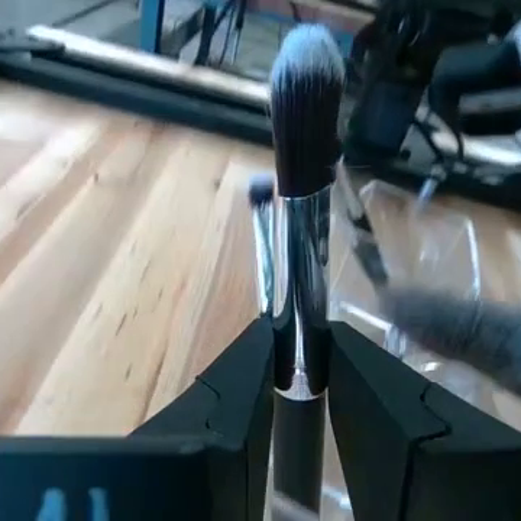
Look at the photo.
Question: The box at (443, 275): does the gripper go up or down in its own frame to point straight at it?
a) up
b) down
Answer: b

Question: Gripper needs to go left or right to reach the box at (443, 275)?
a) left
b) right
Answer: b

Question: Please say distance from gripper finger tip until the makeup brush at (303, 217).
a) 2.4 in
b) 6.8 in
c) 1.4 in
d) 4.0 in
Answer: c

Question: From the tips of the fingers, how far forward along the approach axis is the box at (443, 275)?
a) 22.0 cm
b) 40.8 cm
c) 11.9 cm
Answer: a

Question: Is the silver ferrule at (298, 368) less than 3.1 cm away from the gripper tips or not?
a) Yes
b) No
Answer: a

